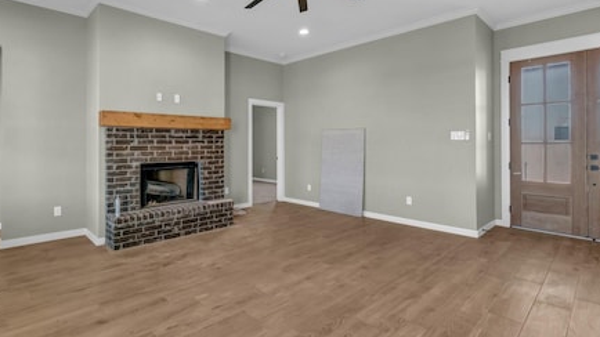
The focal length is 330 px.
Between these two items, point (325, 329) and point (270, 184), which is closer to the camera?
point (325, 329)

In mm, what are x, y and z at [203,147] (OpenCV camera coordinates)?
(-1491, -335, 4822)

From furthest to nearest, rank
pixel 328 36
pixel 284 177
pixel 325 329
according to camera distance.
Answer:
pixel 284 177 → pixel 328 36 → pixel 325 329

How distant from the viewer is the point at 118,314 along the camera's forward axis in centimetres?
228

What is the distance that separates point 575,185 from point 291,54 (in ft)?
15.4

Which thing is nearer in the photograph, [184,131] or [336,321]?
[336,321]

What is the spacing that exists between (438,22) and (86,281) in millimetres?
5256

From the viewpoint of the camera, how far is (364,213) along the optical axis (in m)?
5.68

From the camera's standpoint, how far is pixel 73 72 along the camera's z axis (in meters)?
3.83

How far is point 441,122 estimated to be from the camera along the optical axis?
16.0 ft

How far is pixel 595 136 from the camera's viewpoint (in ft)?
15.1

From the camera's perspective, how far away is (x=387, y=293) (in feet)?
9.48

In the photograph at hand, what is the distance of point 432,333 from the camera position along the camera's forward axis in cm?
235

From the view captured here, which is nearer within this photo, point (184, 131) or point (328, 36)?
point (184, 131)

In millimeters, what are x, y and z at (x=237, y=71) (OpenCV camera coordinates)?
(-1218, -1840, 5939)

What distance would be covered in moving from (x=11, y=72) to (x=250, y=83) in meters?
3.74

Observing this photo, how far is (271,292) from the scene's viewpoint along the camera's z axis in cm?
277

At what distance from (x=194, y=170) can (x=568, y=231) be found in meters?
5.06

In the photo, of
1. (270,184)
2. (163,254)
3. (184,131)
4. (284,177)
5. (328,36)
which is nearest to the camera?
(163,254)

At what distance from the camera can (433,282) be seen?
125 inches

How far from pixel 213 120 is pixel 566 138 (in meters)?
4.71

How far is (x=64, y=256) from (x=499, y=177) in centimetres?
576

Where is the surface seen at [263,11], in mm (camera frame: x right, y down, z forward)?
(-519, -2117, 4246)
